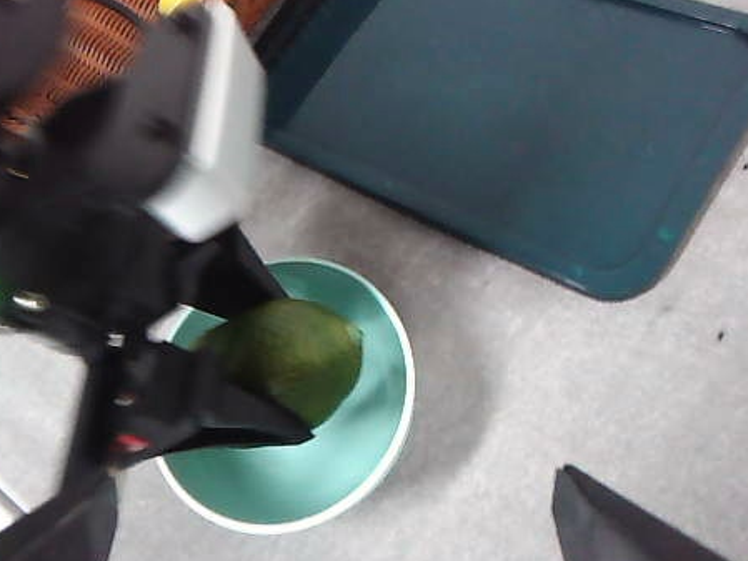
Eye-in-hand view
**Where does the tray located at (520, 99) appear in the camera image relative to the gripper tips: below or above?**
Above.

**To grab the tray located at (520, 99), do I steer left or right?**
Right.

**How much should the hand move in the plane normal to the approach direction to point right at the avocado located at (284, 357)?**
Left by 0.02 meters / down by 0.04 meters.

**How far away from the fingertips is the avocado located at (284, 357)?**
0.14 meters.

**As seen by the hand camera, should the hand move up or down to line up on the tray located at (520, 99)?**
Up.

